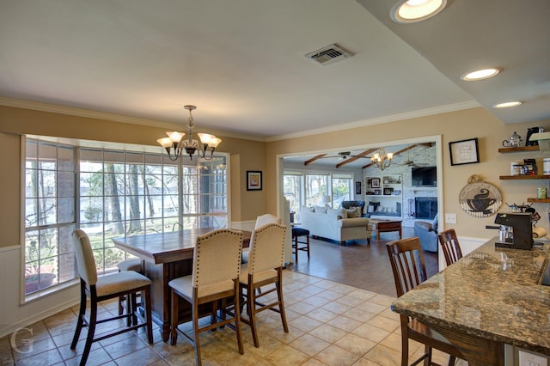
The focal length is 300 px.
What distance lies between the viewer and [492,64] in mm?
1620

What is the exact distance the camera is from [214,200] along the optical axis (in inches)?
207

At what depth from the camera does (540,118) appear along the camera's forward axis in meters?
2.95

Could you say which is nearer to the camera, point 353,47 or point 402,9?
point 402,9

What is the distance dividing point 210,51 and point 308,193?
9030mm

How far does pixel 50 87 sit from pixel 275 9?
7.91 feet

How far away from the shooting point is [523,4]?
1.06 m

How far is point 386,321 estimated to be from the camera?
122 inches

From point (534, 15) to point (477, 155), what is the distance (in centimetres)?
262

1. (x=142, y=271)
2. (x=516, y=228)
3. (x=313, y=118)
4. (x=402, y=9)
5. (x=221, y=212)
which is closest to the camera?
(x=402, y=9)

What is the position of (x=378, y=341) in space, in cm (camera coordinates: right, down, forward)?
(95, 145, 270)

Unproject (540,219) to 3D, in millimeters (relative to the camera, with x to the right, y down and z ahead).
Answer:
(2760, 379, 3068)

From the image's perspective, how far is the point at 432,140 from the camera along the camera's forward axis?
147 inches

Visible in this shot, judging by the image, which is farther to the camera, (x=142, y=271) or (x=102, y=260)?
(x=102, y=260)

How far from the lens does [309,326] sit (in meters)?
3.02

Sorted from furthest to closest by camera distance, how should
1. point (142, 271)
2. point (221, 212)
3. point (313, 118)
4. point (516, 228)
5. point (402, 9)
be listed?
1. point (221, 212)
2. point (313, 118)
3. point (142, 271)
4. point (516, 228)
5. point (402, 9)

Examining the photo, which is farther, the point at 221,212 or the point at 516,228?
the point at 221,212

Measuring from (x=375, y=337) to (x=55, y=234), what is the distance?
12.8 feet

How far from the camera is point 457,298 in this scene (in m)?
1.35

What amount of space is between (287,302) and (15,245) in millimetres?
3078

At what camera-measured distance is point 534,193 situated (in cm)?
307

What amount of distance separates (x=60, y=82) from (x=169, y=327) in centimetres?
246

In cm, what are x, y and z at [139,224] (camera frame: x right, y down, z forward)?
(-209, 64, 456)
